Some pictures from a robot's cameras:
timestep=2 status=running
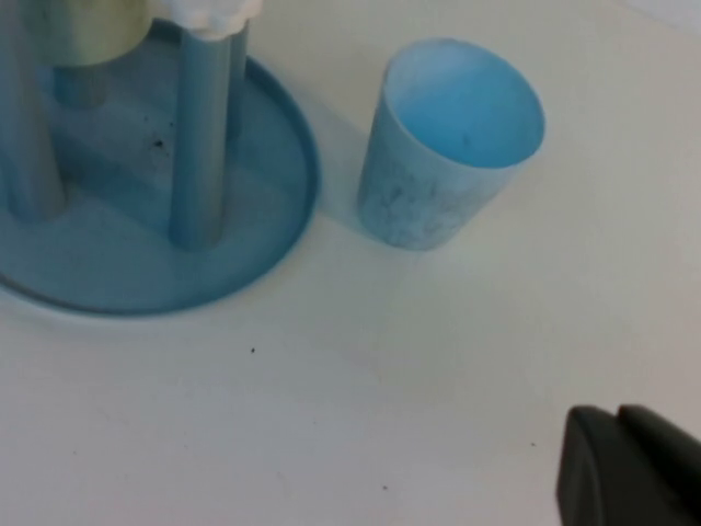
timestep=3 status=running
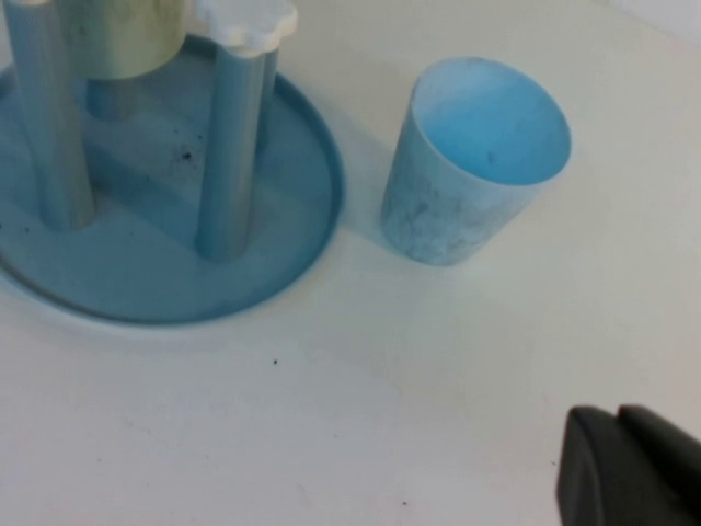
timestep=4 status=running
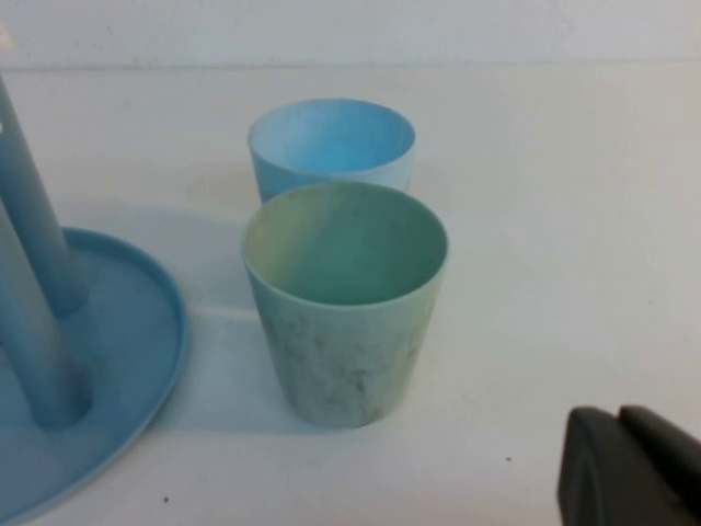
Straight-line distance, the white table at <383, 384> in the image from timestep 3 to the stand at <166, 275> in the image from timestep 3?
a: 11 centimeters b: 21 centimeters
a
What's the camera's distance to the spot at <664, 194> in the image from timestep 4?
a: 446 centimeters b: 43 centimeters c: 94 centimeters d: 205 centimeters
b
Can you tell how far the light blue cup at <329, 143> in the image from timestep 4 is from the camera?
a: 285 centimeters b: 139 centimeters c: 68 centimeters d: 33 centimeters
d
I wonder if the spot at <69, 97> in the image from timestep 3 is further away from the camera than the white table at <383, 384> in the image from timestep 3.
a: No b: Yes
a
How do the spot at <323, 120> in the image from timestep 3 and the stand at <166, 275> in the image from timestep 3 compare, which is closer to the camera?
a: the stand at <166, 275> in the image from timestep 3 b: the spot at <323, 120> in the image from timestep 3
a
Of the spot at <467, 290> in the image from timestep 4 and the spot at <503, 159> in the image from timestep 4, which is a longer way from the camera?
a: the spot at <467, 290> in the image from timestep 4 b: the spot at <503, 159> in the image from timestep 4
b
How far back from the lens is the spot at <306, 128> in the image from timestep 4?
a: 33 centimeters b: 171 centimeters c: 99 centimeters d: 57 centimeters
a
